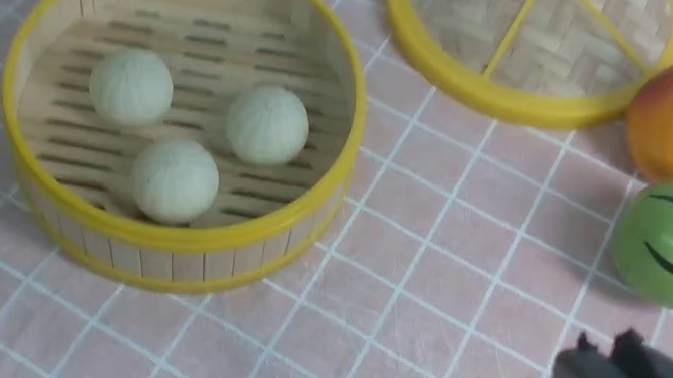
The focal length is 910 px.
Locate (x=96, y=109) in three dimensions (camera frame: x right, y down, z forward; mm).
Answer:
(-149, -50, 556)

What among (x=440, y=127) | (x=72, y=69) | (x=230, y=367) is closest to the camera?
(x=230, y=367)

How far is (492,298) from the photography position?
572 mm

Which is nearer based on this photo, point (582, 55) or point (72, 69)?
point (72, 69)

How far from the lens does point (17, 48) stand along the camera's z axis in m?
0.54

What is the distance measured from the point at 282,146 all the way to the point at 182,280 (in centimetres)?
10.0

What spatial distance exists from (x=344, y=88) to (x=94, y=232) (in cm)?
18.0

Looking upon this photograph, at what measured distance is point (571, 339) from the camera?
565 mm

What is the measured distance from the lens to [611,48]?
651 millimetres

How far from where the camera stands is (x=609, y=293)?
1.915 feet

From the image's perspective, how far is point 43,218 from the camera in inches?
21.44

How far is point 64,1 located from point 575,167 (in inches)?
13.94

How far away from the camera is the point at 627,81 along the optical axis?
2.109 feet

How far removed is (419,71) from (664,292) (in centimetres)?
22.1

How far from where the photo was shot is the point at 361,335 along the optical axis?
548mm

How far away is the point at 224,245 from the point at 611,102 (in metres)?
0.29

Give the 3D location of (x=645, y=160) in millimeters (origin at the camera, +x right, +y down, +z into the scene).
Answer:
(196, -18, 608)

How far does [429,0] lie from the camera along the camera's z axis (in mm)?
664

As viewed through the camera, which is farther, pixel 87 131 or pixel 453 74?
pixel 453 74

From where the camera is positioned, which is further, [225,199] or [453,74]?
[453,74]

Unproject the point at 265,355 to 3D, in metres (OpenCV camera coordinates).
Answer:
(-0.042, 0.098, 0.534)

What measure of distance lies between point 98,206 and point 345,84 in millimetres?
170

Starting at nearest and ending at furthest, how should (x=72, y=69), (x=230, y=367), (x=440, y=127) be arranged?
(x=230, y=367) < (x=72, y=69) < (x=440, y=127)
